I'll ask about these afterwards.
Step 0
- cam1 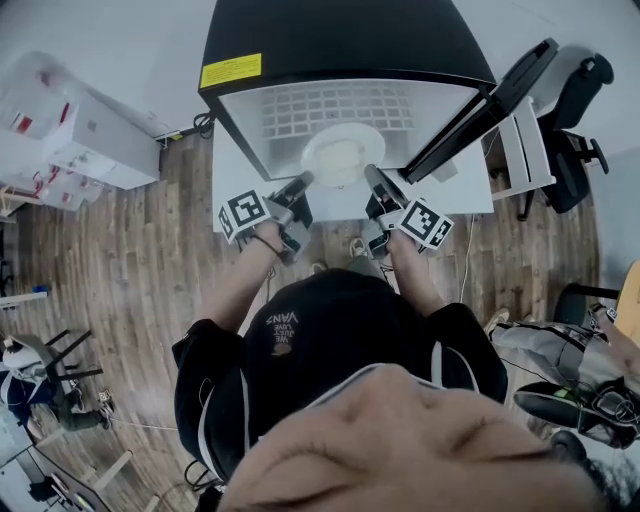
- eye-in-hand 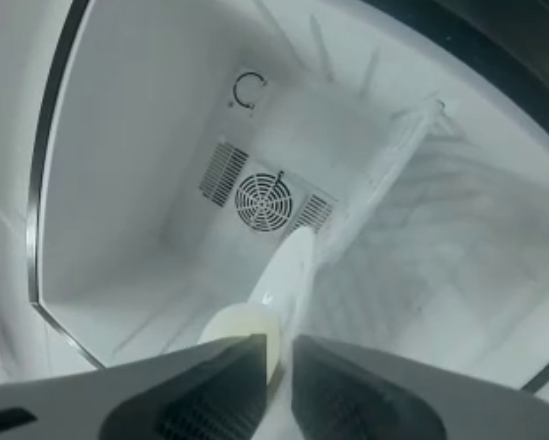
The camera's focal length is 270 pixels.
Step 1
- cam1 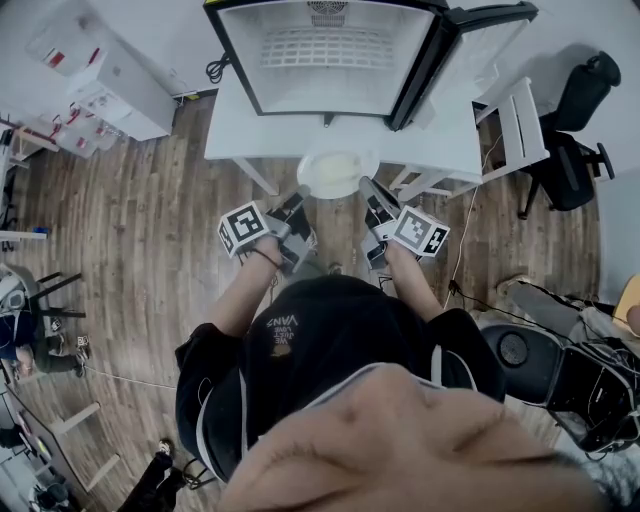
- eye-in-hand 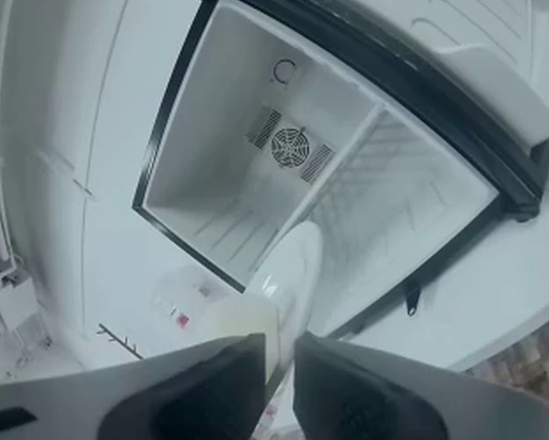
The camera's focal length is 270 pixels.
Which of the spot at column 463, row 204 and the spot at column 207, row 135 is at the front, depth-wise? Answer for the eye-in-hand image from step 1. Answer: spot at column 463, row 204
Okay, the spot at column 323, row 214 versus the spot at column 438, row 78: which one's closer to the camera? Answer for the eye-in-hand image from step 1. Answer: spot at column 438, row 78
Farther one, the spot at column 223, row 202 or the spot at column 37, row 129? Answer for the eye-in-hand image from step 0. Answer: spot at column 223, row 202
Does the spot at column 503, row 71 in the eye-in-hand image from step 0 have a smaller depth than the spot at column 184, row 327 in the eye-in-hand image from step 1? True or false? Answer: true
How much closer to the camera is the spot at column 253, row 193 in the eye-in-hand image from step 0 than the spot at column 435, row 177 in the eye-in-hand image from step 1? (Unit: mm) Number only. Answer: 60
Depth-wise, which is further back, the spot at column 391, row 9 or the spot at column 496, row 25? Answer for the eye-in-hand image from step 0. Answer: spot at column 391, row 9
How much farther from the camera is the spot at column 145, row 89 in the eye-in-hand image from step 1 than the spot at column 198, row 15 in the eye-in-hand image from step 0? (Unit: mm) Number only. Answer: 898
